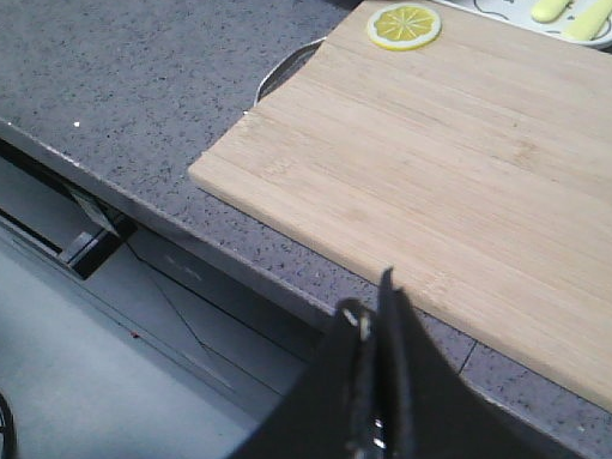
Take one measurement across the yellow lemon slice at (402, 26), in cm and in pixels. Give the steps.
Real size ≈ 5.8 cm
Endpoints: (367, 26), (441, 26)
Size in pixels = 441 - 367 = 74 px
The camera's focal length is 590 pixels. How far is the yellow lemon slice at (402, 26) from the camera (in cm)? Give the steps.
Depth = focal length × real size / size in pixels = 590 × 5.8 / 74 = 46.2 cm
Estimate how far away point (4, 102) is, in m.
0.479
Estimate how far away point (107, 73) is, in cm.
49.1
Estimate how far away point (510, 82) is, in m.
0.420
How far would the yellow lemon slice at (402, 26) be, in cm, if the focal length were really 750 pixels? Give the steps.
Depth = focal length × real size / size in pixels = 750 × 5.8 / 74 = 58.8 cm
